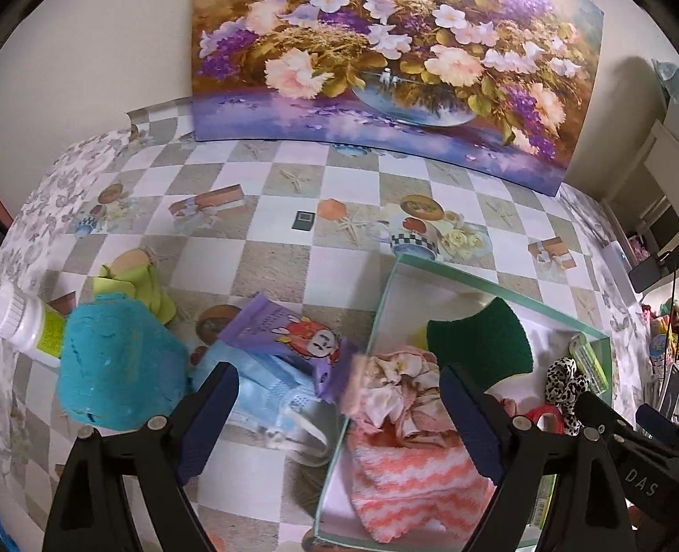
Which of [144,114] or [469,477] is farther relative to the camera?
[144,114]

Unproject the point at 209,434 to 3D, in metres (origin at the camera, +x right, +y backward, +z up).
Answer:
(-0.045, -0.077, -0.054)

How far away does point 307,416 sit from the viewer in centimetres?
18.2

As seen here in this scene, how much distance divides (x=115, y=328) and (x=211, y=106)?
333 millimetres

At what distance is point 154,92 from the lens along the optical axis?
0.356m

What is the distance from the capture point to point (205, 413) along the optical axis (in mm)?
77

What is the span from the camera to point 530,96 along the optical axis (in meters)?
0.260

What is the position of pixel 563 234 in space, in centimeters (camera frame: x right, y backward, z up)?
(33.6, -31.6, 6.8)

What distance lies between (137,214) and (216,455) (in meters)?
0.288

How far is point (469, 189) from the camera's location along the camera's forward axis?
33.1cm

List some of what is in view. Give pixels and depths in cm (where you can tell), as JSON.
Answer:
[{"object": "flower painting", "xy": [397, 70], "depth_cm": 27.4}, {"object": "light blue mask", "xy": [271, 396], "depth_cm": 17.2}, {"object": "purple cartoon pouch", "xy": [293, 337], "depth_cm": 18.1}, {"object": "pink zigzag cloth", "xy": [411, 482], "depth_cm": 12.7}, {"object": "white bottle", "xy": [26, 324]}, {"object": "yellow-green cloth", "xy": [144, 288], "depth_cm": 20.6}]

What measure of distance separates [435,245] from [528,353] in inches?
5.66

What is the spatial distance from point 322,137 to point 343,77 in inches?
3.54

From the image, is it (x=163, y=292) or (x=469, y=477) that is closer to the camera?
(x=469, y=477)

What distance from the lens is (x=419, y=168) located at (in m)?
0.340

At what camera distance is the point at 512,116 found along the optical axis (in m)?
0.289

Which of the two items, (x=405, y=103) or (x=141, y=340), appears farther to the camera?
(x=405, y=103)

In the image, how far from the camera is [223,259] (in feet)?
0.821
